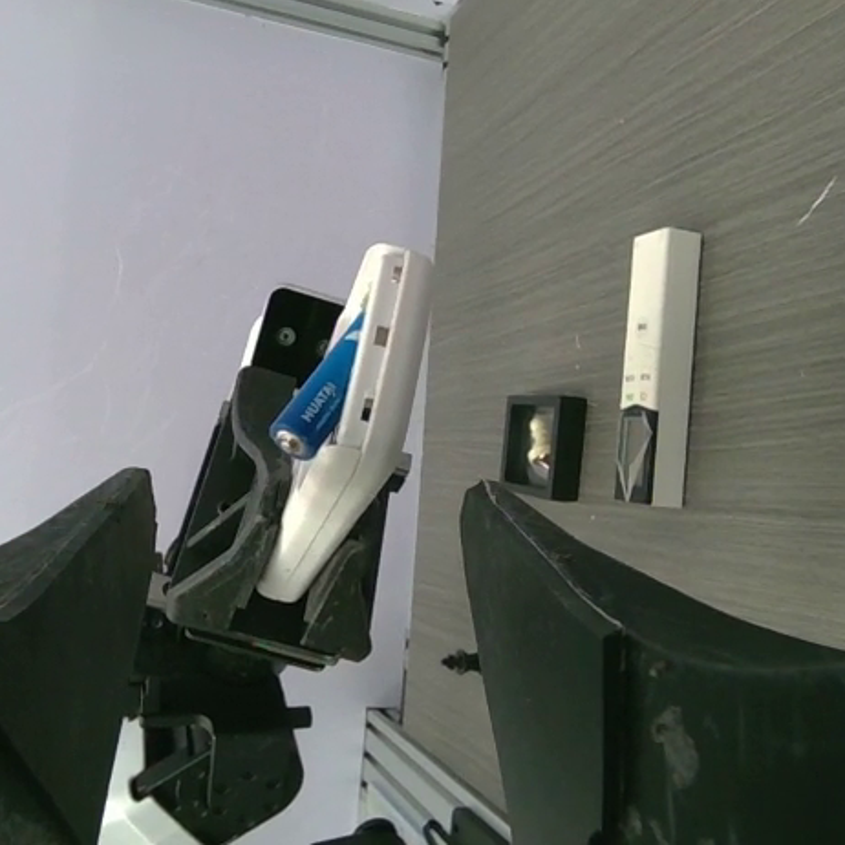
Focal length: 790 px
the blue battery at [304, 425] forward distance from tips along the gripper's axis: 20 mm.
